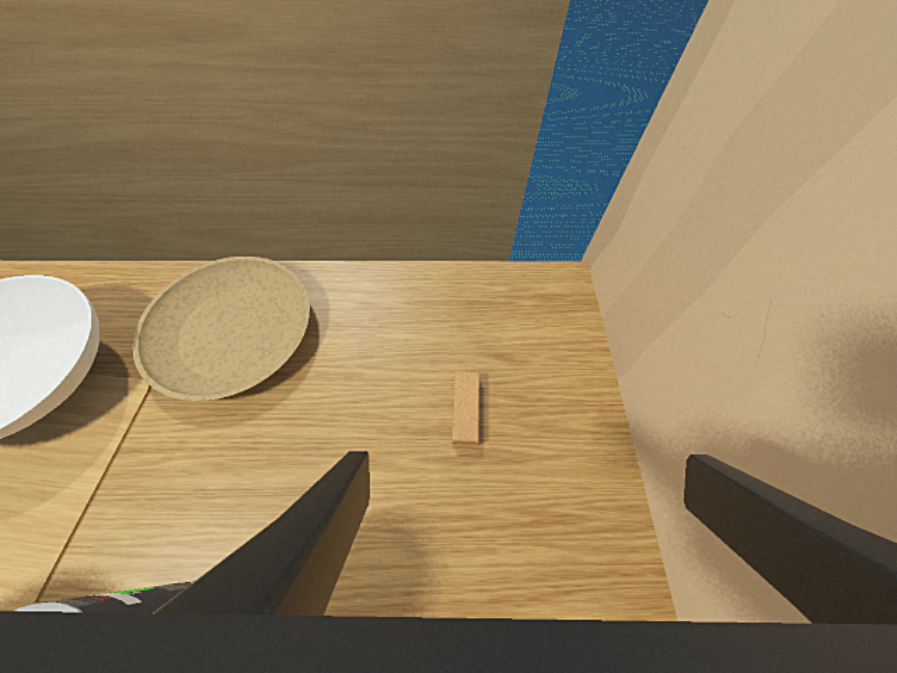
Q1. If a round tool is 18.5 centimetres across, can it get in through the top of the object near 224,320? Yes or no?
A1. no

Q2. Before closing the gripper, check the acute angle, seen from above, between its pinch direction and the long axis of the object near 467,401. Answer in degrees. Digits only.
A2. 88

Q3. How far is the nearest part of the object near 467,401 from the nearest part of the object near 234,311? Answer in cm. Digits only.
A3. 12.4

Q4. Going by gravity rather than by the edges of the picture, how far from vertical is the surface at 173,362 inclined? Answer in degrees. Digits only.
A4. 62

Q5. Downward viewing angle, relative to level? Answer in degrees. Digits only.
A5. 61

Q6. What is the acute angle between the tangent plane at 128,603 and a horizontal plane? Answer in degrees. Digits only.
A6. 90

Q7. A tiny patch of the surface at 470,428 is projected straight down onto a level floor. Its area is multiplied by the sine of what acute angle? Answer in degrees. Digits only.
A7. 89

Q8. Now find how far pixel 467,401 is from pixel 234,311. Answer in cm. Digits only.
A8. 21.7

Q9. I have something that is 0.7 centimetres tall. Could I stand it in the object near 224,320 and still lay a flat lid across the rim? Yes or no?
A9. yes

